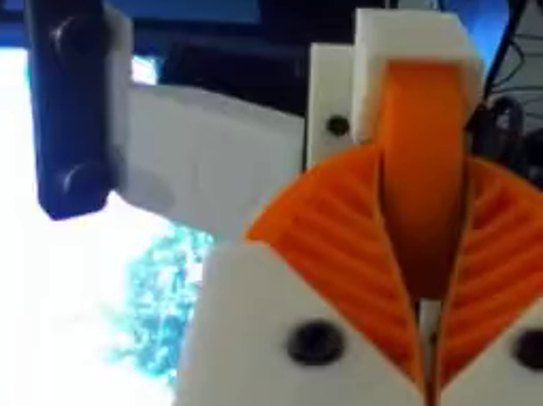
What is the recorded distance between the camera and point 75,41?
0.318 m

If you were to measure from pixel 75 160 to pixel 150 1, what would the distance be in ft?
12.515

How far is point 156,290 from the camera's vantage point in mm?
3045

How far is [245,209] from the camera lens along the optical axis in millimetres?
320

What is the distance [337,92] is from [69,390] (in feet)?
8.924

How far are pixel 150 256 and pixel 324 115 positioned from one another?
114.18 inches

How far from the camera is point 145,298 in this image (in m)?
3.028

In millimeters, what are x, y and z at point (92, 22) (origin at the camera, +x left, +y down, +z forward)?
(69, -71, 317)

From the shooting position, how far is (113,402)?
280.6cm

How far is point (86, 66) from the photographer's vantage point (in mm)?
324

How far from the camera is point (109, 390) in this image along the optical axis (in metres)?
2.830

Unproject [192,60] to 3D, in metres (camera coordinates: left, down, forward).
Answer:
(0.034, -0.064, 0.356)

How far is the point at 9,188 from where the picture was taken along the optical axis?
327.7 cm

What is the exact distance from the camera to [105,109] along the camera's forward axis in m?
0.334

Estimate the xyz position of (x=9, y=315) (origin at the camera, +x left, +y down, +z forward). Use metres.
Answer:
(0.892, 0.386, 2.974)
